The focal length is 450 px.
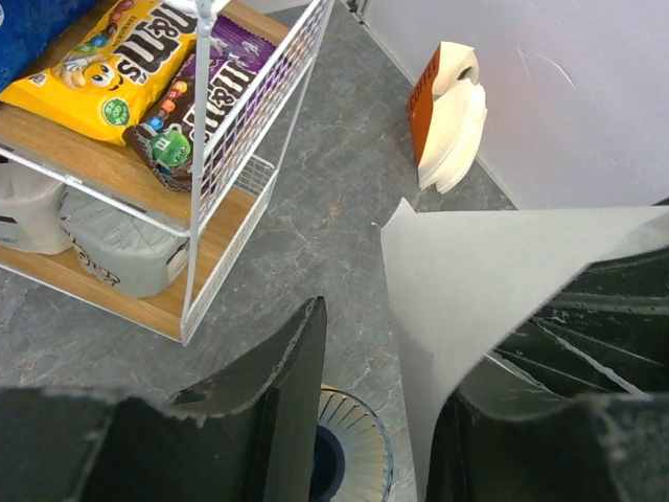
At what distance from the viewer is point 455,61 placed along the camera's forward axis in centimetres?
61.2

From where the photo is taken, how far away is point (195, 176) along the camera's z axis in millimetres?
211

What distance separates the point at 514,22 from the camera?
0.621 metres

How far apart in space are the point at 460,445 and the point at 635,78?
0.639 metres

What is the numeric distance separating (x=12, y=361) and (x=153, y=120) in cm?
31.3

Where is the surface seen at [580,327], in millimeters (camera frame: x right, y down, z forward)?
(68, 21, 119)

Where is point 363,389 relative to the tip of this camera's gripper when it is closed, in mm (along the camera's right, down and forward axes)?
(23, 139, 363)

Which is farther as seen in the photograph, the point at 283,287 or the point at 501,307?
the point at 283,287

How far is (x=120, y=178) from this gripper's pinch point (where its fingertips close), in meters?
0.187

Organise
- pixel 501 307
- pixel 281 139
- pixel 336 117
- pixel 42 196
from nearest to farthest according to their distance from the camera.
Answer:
pixel 501 307 → pixel 42 196 → pixel 281 139 → pixel 336 117

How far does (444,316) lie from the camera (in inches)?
4.08

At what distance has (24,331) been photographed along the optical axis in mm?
449

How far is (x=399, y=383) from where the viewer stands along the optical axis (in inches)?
20.71

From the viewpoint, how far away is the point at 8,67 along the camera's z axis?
0.852ft

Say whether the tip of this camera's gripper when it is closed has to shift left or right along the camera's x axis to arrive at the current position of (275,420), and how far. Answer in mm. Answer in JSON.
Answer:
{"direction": "left", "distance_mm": 19}

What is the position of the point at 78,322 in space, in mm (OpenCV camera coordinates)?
(-252, 71, 465)

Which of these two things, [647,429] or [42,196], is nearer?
[647,429]

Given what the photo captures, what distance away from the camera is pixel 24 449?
3.3 cm

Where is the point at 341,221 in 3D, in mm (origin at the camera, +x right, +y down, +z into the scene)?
(10, -39, 597)

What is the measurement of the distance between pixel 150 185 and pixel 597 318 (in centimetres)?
24.0

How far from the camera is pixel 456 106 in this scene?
0.621m

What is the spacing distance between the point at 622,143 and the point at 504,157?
0.583 feet

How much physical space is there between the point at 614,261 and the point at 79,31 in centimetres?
32.5

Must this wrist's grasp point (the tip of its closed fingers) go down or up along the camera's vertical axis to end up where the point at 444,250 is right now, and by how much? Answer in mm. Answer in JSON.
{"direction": "up", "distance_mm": 19}

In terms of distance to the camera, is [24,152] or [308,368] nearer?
[308,368]

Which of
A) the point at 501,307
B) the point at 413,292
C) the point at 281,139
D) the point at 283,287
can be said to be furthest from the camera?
the point at 281,139

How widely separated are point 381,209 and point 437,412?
1.800ft
